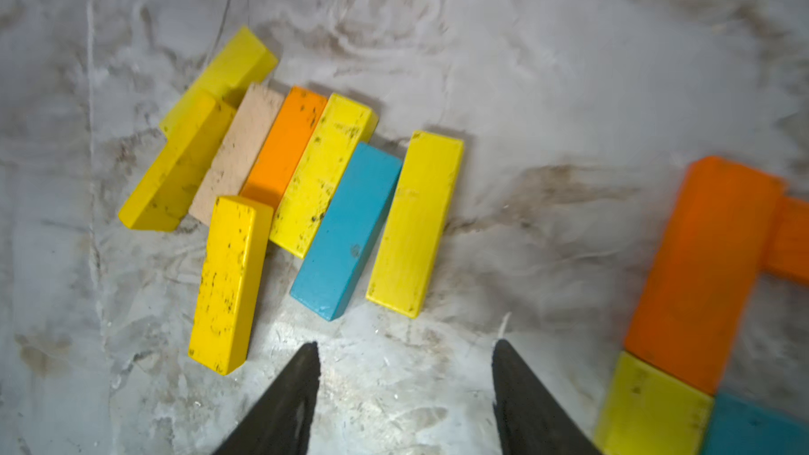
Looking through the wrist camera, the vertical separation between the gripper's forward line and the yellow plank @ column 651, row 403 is 41 millimetres down.
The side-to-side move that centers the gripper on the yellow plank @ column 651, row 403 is 100 millimetres to the right.
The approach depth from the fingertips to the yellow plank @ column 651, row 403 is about 11 millimetres.
